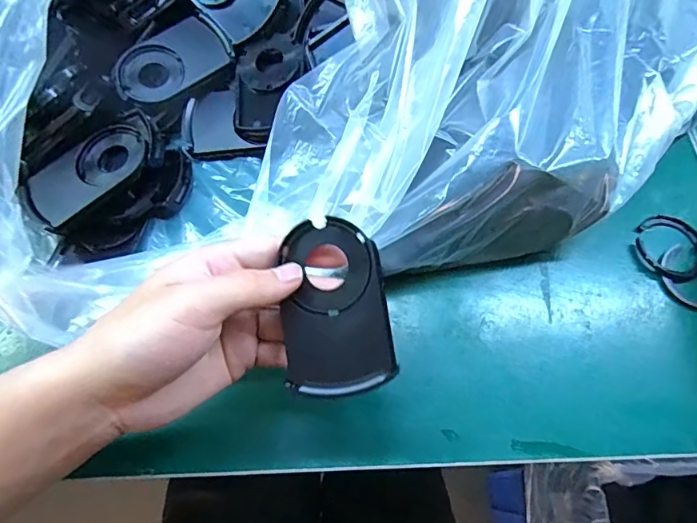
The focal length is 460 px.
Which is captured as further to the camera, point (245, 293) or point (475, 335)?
point (475, 335)

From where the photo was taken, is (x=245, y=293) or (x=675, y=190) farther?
(x=675, y=190)

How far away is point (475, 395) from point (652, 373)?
11.8 cm

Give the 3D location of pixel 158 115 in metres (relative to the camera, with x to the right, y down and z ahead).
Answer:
(-0.151, -0.116, 0.379)

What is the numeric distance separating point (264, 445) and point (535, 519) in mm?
508

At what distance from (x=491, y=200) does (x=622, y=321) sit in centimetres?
13.3

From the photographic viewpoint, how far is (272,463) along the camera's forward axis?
0.295m

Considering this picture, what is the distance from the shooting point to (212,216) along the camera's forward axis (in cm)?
36.3

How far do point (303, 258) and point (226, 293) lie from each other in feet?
0.163

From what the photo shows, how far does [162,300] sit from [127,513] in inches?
48.53

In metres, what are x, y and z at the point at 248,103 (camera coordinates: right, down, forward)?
(-0.080, -0.128, 0.381)

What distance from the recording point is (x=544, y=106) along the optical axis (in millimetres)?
279

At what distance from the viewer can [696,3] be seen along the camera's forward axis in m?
0.336

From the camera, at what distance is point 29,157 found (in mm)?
345

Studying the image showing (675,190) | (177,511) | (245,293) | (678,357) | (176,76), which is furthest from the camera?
(177,511)

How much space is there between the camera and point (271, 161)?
0.305m

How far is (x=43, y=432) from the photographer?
0.711 ft

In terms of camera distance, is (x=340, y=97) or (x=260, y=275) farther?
(x=340, y=97)

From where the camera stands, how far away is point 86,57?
363mm

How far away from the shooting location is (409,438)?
292 mm

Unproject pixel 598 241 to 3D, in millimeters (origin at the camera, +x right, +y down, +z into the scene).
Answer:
(186, -15, 336)

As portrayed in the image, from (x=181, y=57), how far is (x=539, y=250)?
322 millimetres

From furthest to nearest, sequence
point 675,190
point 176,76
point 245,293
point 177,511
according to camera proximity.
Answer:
1. point 177,511
2. point 176,76
3. point 675,190
4. point 245,293
